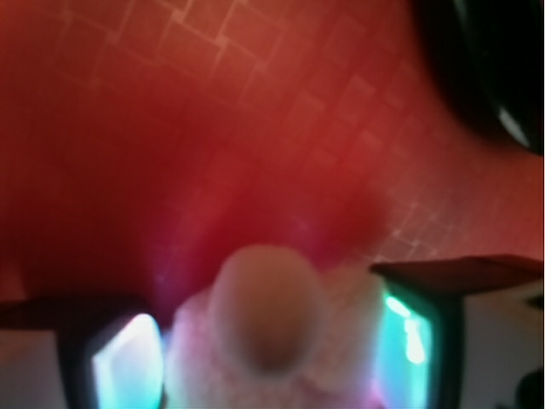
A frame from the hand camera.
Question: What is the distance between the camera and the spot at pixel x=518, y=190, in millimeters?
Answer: 79 millimeters

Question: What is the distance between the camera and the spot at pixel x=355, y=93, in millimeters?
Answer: 59 millimeters

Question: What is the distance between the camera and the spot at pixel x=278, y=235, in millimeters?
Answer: 65 millimeters

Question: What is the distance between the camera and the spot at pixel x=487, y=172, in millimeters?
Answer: 74 millimeters

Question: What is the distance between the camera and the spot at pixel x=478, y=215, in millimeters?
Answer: 78 millimeters

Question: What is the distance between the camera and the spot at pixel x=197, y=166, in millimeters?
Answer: 57 millimeters

